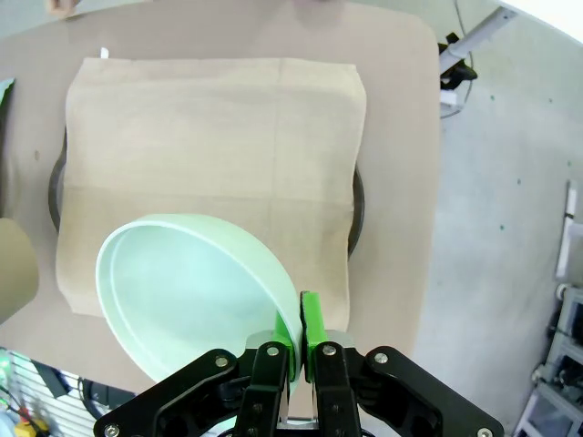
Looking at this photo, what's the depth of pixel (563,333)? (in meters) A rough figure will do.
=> 1.24 metres.
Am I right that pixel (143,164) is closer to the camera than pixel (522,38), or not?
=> Yes.
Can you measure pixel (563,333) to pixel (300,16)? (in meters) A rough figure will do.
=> 1.82 metres.
